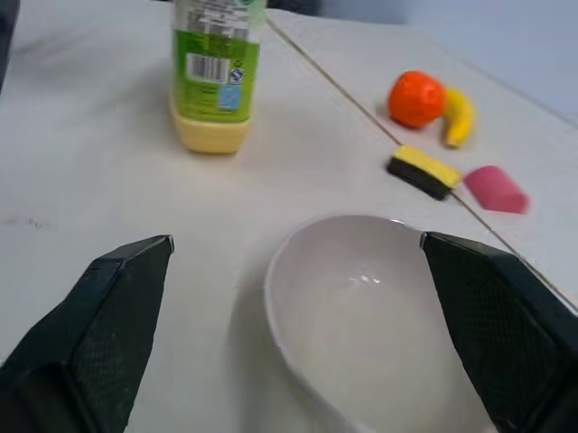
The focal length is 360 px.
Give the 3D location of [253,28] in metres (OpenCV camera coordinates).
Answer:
(-0.021, -0.130, 0.245)

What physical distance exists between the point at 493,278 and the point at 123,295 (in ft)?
0.240

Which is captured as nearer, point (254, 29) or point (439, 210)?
point (254, 29)

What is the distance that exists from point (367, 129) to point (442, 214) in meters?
0.136

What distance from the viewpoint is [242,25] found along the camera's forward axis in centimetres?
24.0

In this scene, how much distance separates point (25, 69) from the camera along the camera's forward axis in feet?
1.148

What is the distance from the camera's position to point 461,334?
0.082 meters

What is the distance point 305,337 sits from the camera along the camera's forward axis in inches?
8.17

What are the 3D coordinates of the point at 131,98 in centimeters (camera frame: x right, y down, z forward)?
(-15.0, -11.5, 34.8)

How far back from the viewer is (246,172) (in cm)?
30.9

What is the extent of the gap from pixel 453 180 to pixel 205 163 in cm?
23.2

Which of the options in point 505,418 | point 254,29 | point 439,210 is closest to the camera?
point 505,418

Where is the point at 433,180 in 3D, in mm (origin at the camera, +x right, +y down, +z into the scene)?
(141, -34, 338)

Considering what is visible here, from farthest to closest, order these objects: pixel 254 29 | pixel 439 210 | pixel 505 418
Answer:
pixel 439 210 > pixel 254 29 > pixel 505 418

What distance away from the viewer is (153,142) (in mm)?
309

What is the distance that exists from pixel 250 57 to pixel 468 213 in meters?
0.245

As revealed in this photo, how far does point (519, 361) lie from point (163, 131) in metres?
0.318

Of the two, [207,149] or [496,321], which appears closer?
[496,321]

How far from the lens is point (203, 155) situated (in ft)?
1.024

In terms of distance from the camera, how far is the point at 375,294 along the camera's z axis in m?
0.235

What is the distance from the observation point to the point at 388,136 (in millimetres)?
409

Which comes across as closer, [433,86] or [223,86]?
[223,86]

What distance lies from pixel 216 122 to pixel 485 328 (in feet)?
0.814
